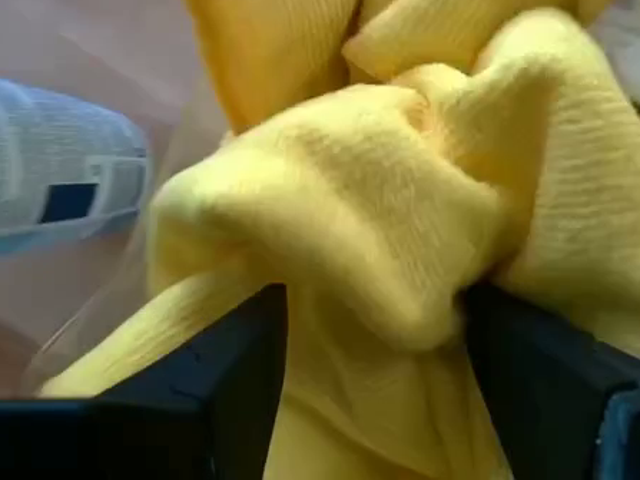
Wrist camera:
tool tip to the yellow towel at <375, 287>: 20 millimetres
